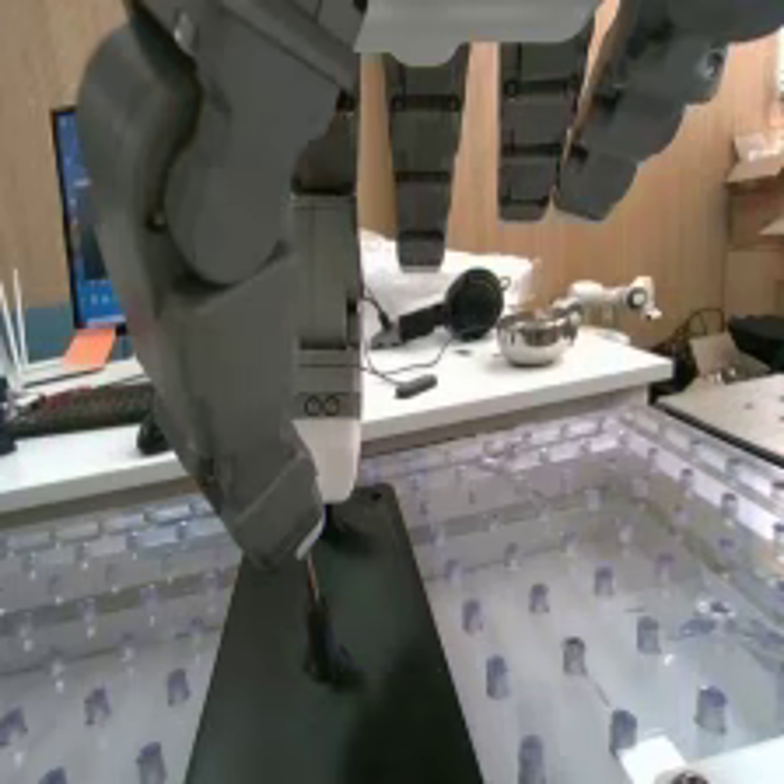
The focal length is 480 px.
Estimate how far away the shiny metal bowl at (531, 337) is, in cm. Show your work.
Real size ≈ 11.4 cm
Edge pixels: (498, 337), (575, 337)
Size in the image = 575 − 498 = 77 px
Distance = focal length × real size / size in the image = 480 × 11.4 / 77 = 71.1 cm
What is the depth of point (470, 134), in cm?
235.3
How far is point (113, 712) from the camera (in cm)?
14.7
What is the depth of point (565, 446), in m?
0.275
